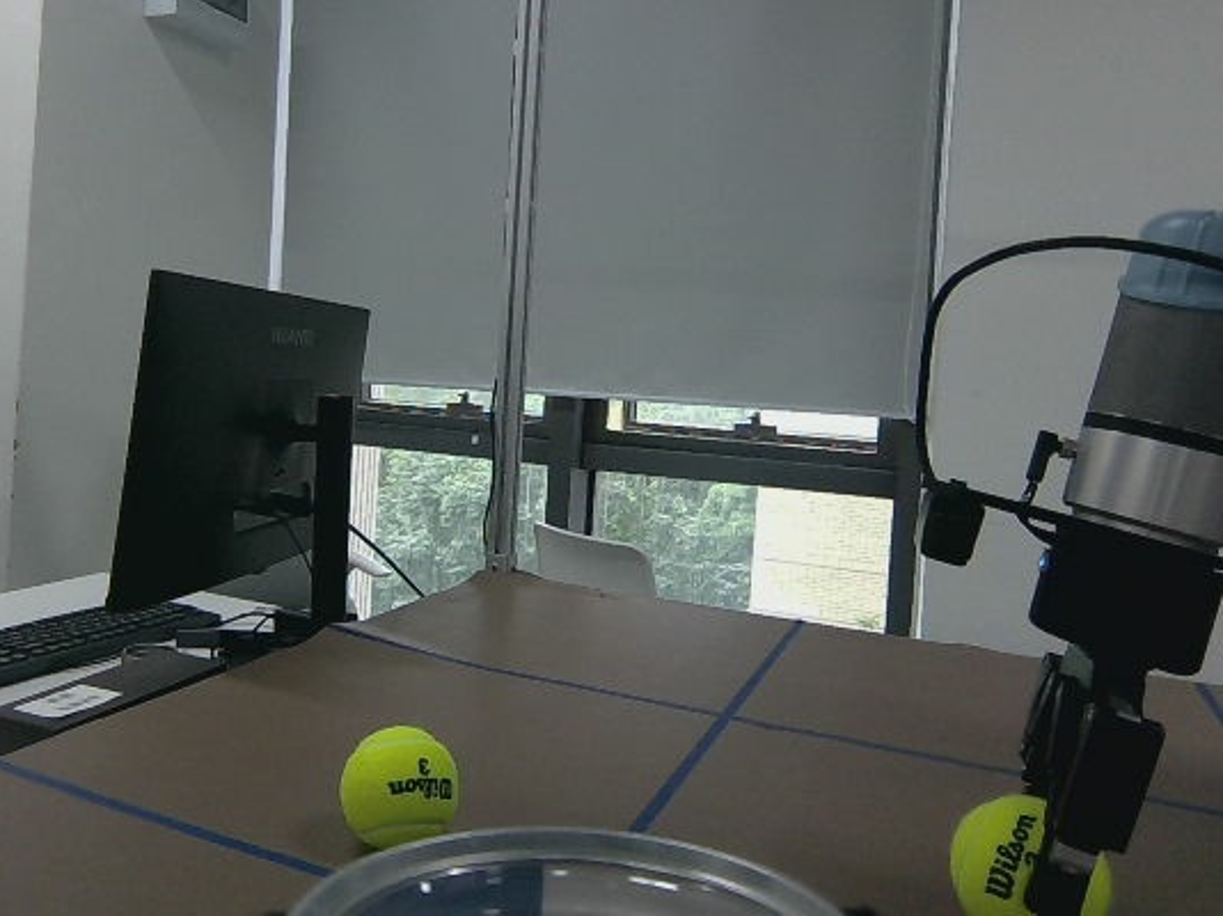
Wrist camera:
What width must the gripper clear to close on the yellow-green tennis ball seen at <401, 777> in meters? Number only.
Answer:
0.067
